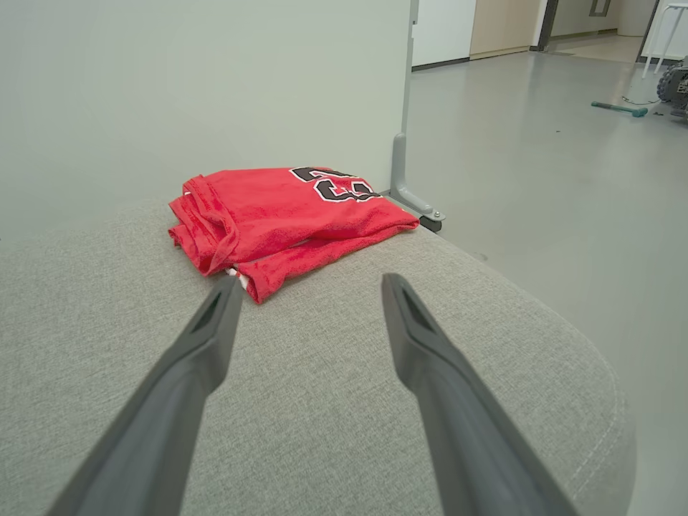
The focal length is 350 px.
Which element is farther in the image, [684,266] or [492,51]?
[492,51]

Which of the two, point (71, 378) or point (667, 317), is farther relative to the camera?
point (667, 317)

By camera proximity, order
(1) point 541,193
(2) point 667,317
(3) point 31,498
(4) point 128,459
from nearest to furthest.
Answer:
(4) point 128,459, (3) point 31,498, (2) point 667,317, (1) point 541,193

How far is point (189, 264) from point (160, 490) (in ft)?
0.844

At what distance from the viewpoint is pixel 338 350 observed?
0.227 meters

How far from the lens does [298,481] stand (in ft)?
0.562

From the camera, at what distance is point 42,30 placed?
0.483 meters

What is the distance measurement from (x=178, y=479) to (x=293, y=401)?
0.477 ft

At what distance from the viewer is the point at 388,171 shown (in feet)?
3.409

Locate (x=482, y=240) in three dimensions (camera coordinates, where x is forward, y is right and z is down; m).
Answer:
(1.127, 0.413, -0.052)

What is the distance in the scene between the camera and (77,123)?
56.9cm

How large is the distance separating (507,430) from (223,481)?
0.156 metres

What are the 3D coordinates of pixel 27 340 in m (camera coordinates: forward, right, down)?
(0.216, -0.218, 0.058)

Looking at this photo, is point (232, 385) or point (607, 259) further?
point (607, 259)

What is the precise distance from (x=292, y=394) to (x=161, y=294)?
0.434 feet

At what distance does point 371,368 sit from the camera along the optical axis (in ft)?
0.717

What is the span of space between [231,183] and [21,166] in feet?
1.695

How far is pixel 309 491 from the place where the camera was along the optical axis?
169 mm

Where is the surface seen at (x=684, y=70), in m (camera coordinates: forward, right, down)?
(2.006, 1.810, -0.999)

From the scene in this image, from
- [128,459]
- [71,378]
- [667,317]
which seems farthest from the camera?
[667,317]

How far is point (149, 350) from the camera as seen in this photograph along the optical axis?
0.215m

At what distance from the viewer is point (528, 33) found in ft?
10.338

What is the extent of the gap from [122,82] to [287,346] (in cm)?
62.4
